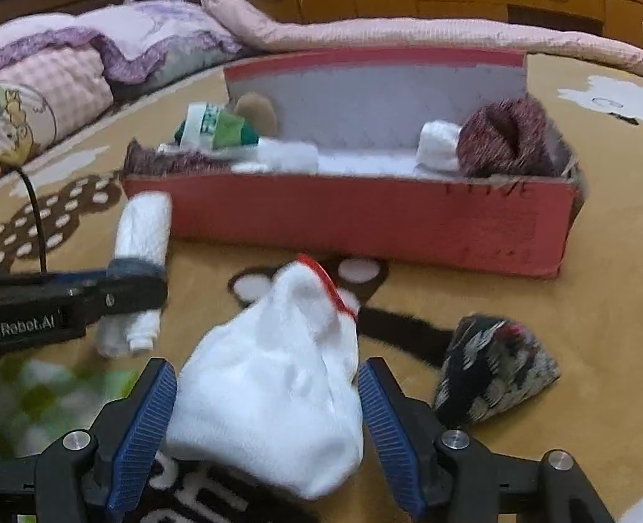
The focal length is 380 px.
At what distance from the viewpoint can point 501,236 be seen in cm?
16.4

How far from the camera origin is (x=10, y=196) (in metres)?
0.451

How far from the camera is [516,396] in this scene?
0.114 metres

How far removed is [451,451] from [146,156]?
24.1 cm

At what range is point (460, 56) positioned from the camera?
0.826 ft

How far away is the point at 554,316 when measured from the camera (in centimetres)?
14.9

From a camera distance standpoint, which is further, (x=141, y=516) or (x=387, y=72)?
(x=387, y=72)

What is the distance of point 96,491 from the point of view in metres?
0.055

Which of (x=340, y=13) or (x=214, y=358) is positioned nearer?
(x=214, y=358)

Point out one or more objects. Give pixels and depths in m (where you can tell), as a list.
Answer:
- red cuff [327,284]
- rolled pink quilt [393,30]: 0.914 m
- red box [362,223]: 0.187 m
- dark patterned sock [495,365]: 0.107 m

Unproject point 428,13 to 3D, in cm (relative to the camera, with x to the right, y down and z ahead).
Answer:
(66.3, -140.5, 179.5)

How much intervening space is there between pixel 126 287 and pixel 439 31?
3.372ft

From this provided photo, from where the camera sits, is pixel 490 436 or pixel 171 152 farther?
pixel 171 152

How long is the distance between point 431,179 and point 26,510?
178mm

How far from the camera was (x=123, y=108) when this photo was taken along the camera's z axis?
0.826 metres

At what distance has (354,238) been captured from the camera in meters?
0.195

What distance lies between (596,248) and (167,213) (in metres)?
0.257

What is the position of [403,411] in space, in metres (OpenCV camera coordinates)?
(0.021, 0.037, 0.088)
